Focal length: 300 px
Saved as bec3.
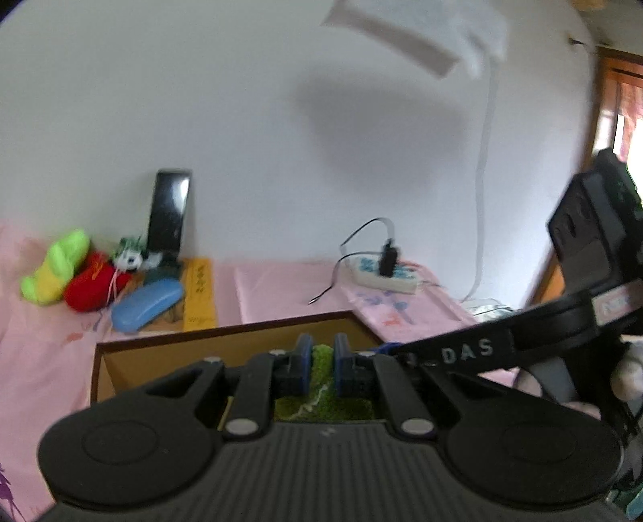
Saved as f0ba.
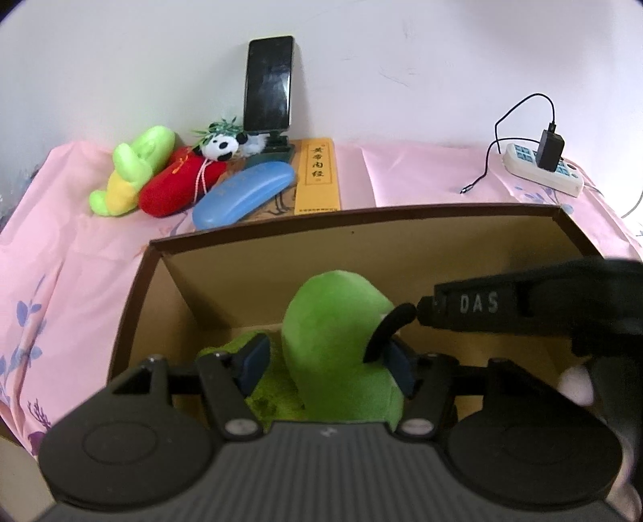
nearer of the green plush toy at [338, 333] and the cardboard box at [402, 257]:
The green plush toy
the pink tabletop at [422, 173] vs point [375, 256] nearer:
Point [375, 256]
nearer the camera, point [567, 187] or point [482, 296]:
Point [482, 296]
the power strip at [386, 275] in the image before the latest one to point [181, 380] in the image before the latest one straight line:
61 cm
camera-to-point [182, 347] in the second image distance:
19 cm
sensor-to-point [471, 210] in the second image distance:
19 cm
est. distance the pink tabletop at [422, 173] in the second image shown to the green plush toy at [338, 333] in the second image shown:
36 cm
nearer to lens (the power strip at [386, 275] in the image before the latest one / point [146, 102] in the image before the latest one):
Point [146, 102] in the image before the latest one
